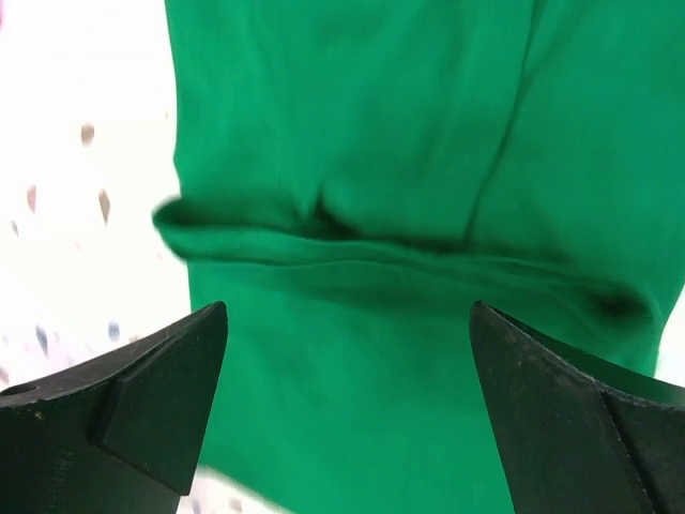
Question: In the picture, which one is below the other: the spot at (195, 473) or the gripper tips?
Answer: The spot at (195, 473).

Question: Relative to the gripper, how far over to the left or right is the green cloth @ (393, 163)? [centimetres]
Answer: Right: 2.0 centimeters.

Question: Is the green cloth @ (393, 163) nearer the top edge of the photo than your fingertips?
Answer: Yes.

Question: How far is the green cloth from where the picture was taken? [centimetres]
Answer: Around 18.7 centimeters.

